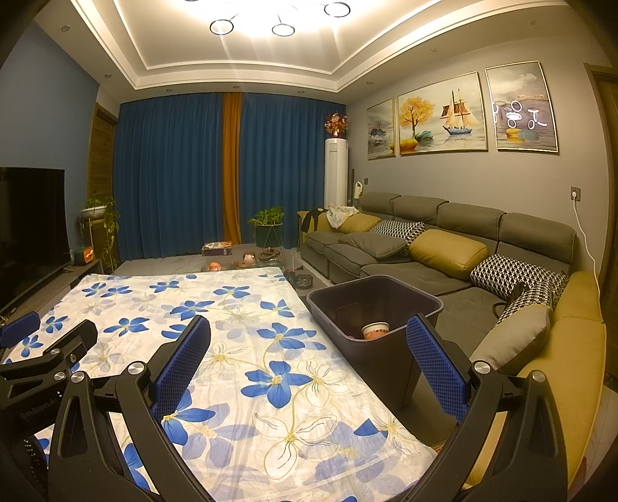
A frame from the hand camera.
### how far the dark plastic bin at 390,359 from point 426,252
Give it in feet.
roughly 5.1 feet

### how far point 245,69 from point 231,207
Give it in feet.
roughly 6.7 feet

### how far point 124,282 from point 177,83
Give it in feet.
roughly 10.0 feet

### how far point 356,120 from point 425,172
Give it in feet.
roughly 5.5 feet

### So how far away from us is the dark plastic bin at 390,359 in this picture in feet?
roughly 1.3 feet

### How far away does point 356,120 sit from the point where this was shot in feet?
roughly 10.9 feet

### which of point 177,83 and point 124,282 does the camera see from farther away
point 177,83

